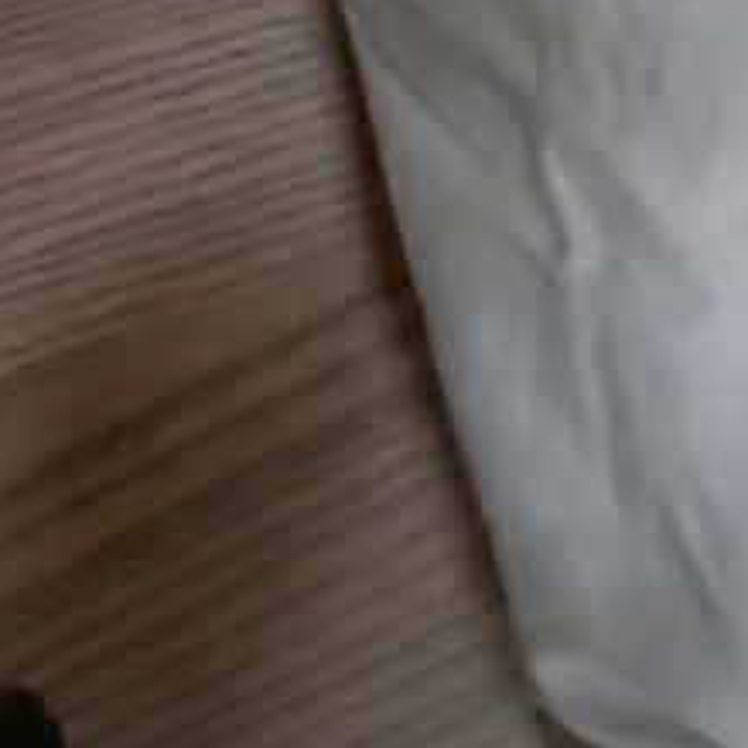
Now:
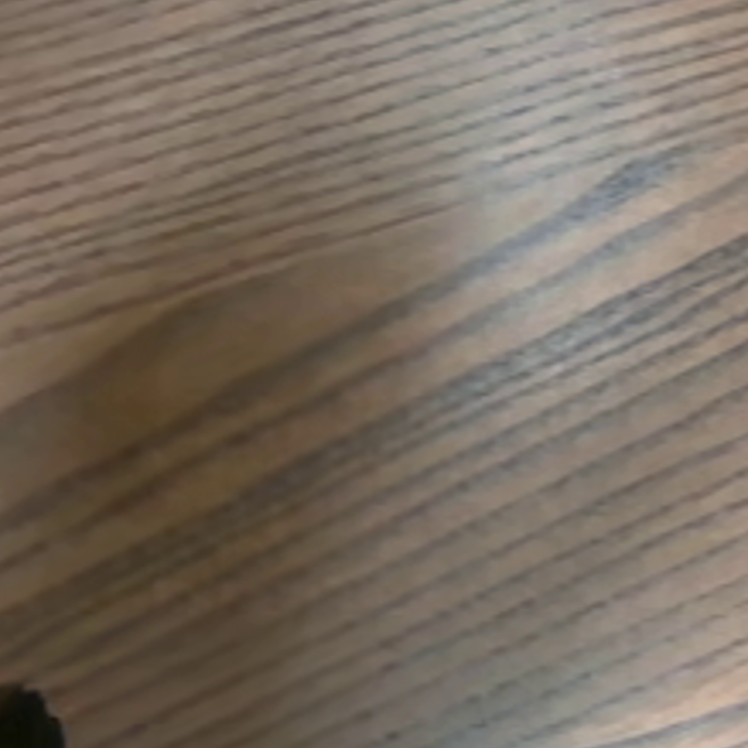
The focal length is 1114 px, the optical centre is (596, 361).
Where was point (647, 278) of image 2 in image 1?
hidden
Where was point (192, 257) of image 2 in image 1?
[25, 321]
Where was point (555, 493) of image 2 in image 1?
[403, 548]
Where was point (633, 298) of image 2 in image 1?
hidden
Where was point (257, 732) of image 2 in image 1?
out of view
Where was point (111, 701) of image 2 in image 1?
out of view
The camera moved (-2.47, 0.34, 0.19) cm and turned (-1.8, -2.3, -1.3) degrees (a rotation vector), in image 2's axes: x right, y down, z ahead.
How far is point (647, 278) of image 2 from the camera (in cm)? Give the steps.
Same point in image 1: hidden, so can't triangulate
Depth by eye ≈ 24.7 cm
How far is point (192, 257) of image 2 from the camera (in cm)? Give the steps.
Same point in image 1: (25, 321)
Lens distortion: small
With the camera's turn undone = (25, 321) rotated by (1.8, 2.3, 1.3) degrees = (81, 275)
Disparity in x = 81 - 192 = -111 px
Pixels from centre = 81 - 596 = -515 px
Depth = (focal length · move right - pixels from centre · move ahead) / disparity = (1114 · (-2.47) - (-515) · 0.19) / (-111) = (-2751.58 - (-97.85)) / (-111) = -2653.73 / (-111) = 23.9 cm
